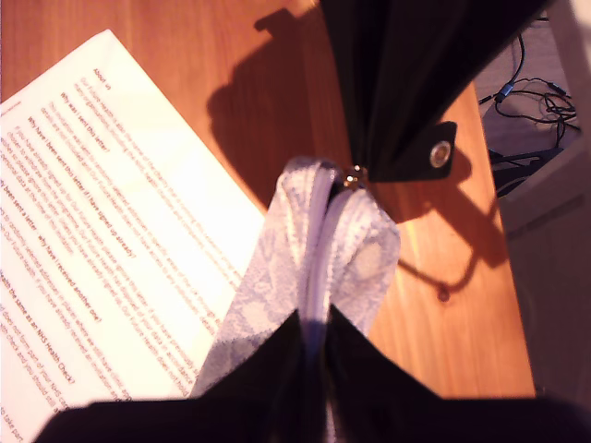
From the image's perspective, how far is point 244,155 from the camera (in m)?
0.21

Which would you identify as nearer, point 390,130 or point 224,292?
point 390,130

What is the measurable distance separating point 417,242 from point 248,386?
0.458ft

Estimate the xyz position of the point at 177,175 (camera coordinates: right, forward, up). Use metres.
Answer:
(-0.063, 0.211, 0.026)

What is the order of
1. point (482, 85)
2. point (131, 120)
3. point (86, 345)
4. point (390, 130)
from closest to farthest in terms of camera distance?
point (390, 130) < point (86, 345) < point (131, 120) < point (482, 85)

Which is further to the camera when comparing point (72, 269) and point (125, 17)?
point (125, 17)

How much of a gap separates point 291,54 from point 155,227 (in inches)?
4.49

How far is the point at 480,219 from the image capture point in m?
0.20

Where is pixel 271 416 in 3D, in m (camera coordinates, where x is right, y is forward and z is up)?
(-0.005, 0.076, -0.034)

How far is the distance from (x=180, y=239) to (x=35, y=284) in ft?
0.24

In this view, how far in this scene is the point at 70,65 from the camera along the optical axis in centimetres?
22.2

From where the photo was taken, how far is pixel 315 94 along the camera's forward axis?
21.8 cm

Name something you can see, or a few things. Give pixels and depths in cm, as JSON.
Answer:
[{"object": "pouch", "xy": [343, 247], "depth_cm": 12.7}]

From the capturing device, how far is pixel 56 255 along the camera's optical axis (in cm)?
20.5

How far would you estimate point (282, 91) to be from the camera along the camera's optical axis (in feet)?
0.72

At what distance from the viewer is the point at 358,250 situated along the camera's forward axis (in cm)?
13.7

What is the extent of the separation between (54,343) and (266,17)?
196mm

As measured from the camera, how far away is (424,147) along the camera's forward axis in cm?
13.6
